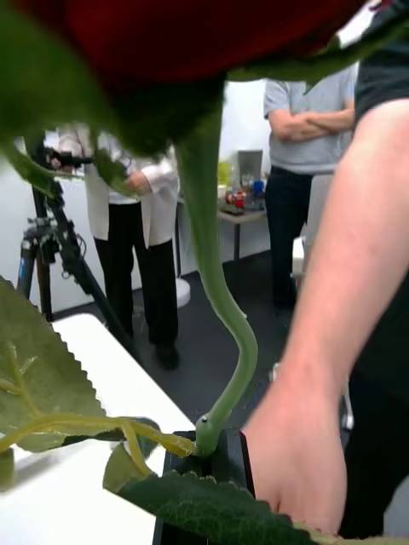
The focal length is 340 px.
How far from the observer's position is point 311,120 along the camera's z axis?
157.5 centimetres

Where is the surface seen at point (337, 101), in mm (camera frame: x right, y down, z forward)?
(664, -832, 1603)

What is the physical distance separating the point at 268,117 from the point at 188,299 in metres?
1.350

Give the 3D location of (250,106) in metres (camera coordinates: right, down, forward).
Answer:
(0.377, -1.273, 2.524)

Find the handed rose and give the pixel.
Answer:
[245,347]

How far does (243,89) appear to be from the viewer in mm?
2452

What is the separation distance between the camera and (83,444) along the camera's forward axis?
0.580 metres

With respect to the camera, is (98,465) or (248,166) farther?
(248,166)

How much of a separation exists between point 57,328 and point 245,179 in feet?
6.353

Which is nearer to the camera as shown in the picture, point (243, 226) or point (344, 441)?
point (344, 441)

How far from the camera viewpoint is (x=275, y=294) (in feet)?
7.208

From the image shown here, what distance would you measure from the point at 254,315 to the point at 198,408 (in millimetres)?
855

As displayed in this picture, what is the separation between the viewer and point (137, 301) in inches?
97.08

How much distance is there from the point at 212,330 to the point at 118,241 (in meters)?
0.926

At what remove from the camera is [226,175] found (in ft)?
8.027

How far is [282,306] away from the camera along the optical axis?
220.8 centimetres

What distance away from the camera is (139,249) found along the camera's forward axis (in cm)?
156.8

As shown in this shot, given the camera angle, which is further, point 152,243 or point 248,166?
point 248,166
